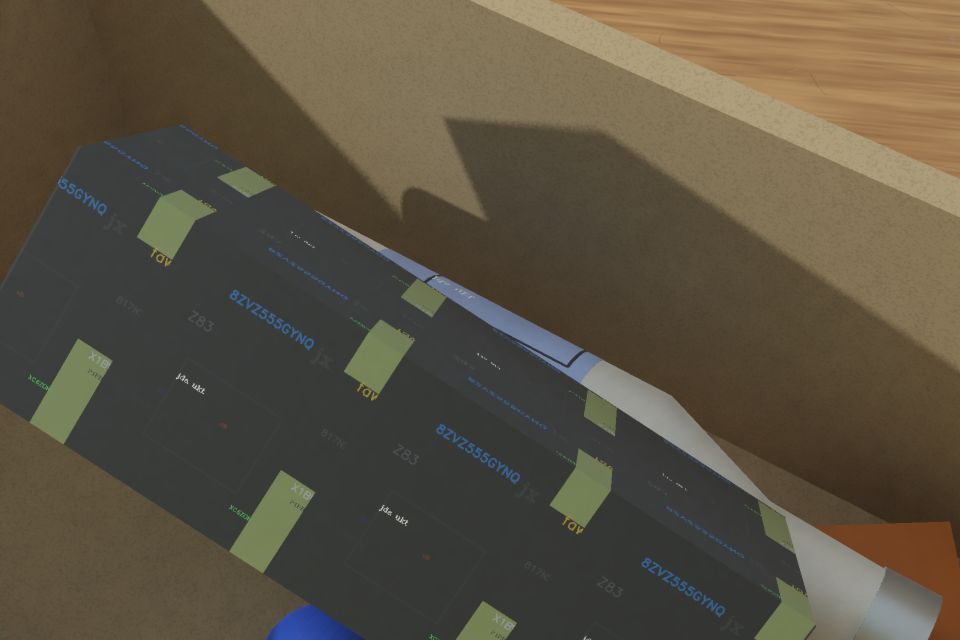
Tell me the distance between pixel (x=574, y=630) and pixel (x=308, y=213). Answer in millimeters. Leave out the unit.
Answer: 132
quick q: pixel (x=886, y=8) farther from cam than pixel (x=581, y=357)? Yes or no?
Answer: yes
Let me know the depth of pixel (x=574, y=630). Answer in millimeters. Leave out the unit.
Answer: 327
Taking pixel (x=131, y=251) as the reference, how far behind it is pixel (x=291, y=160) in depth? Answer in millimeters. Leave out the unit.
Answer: 189
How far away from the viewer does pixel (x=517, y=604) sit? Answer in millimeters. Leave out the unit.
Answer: 327
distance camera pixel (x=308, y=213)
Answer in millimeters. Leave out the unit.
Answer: 380
